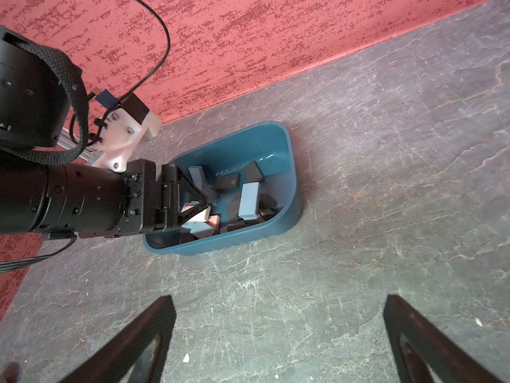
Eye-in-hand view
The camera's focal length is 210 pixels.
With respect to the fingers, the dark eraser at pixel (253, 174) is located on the left.
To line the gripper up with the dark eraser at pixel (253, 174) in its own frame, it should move 4.5 centimeters left and 5.7 centimeters down.
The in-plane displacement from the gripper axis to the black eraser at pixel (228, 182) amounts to 9.2 centimeters left and 7.4 centimeters down.
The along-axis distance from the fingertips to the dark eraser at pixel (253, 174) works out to 27.4 centimeters.
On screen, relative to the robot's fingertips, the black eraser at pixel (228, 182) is higher.
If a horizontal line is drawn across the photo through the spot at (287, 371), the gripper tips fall above it.
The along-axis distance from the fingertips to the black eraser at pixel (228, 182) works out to 28.1 centimeters.
